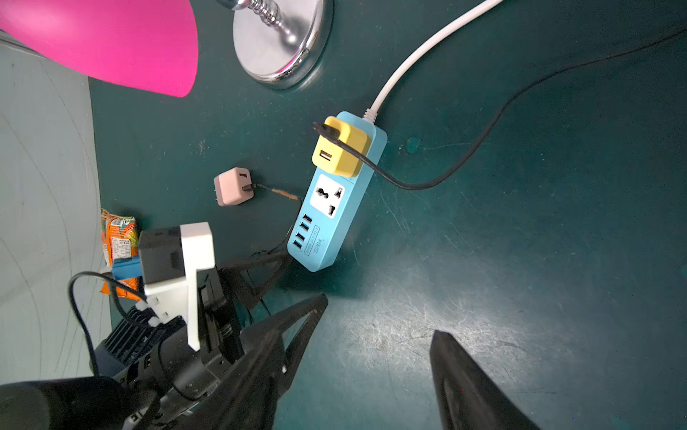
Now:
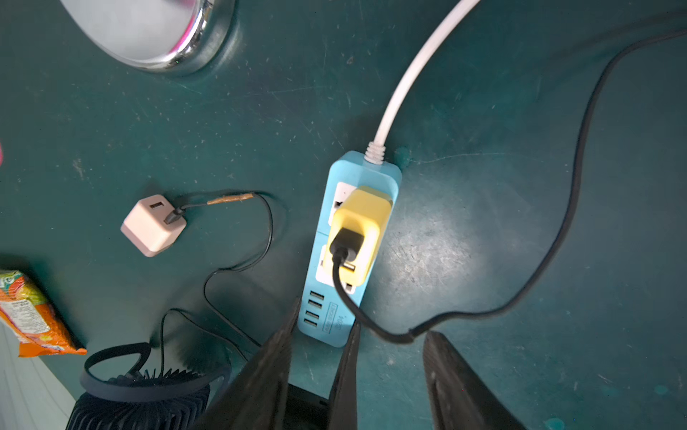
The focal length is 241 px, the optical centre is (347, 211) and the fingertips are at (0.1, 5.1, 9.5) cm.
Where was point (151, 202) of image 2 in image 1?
[240, 171]
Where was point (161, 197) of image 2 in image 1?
[247, 171]
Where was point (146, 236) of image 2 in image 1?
[226, 191]
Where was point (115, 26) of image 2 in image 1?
[256, 57]
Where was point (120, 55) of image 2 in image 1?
[252, 71]
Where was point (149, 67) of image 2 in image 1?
[264, 80]
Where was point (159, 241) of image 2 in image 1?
[232, 198]
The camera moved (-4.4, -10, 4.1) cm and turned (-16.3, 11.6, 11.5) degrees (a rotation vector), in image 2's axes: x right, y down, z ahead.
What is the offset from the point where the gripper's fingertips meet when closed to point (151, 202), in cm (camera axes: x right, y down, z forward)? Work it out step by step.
Match in image 1: (240, 171)
Lens distortion: small
Without the rotation = (240, 171) rotated by (16.3, -11.6, -11.5) degrees = (146, 118)
Parallax in y = 118 - 202 = -84 px
Pixels from centre = 118 - 211 = -93 px
Depth = (focal length * move down - pixels from centre * move ahead) / parallax = (241 * (-10) - (-93) * 4.1) / (-84) = (-2410 - (-381.3)) / (-84) = -2028.7 / (-84) = 24.2 cm
Right of the camera: about -19.8 cm
Down from the camera: about -0.8 cm
From the fingertips = (right, down, depth) - fingertips = (-19.8, -0.8, 24.2) - (0.1, 5.1, 9.5) = (-19.9, -5.9, 14.7) cm
Between the fingers? no
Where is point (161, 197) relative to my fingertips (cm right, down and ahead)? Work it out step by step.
Match in image 1: (247, 171)
Lens distortion: small
Without the rotation = (247, 171) rotated by (16.3, -11.6, -11.5) degrees = (156, 117)
Parallax in y = 117 - 197 = -80 px
Pixels from centre = 117 - 211 = -94 px
Depth = (focal length * move down - pixels from centre * move ahead) / parallax = (241 * (-10) - (-94) * 4.1) / (-80) = (-2410 - (-385.4)) / (-80) = -2024.6 / (-80) = 25.3 cm
Right of the camera: about -19.7 cm
Down from the camera: about -1.3 cm
From the fingertips = (right, down, depth) - fingertips = (-19.7, -1.3, 25.3) - (0.1, 5.1, 9.5) = (-19.8, -6.4, 15.8) cm
Between the fingers? no
